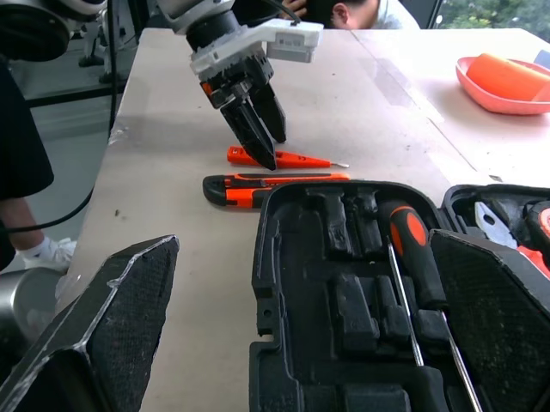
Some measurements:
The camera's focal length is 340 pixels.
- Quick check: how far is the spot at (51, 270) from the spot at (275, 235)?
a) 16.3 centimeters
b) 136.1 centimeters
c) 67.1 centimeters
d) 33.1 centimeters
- a) 16.3 centimeters
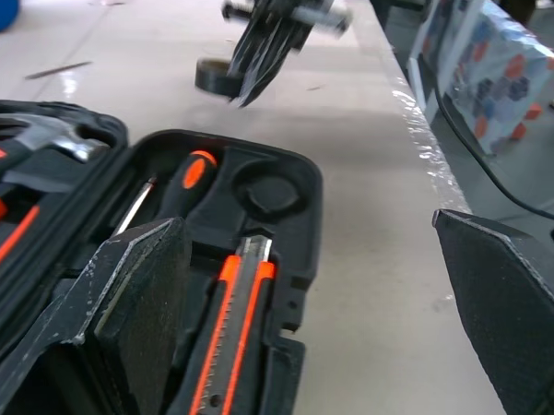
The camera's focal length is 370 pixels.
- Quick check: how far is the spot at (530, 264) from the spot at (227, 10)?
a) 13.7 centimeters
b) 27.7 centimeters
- b) 27.7 centimeters
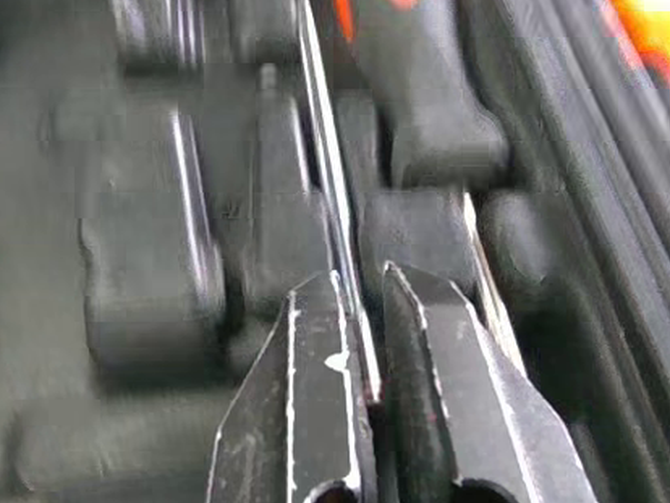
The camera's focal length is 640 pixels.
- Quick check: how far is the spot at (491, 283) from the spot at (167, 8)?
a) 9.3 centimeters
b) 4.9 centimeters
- a) 9.3 centimeters
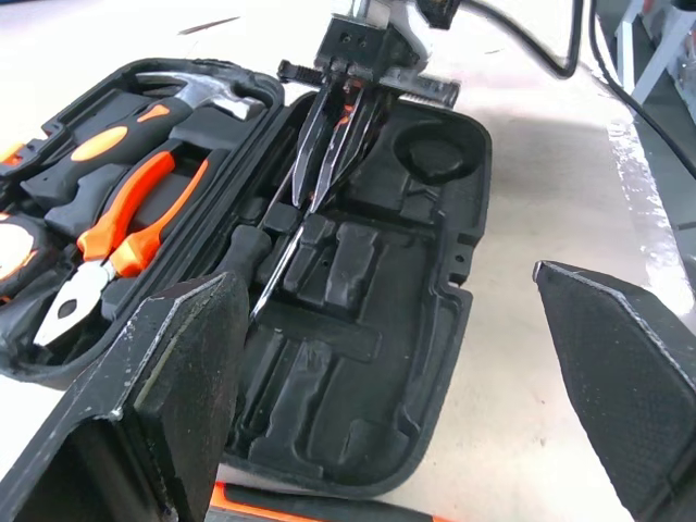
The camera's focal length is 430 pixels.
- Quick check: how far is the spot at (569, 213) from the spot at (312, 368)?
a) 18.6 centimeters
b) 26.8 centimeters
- a) 18.6 centimeters
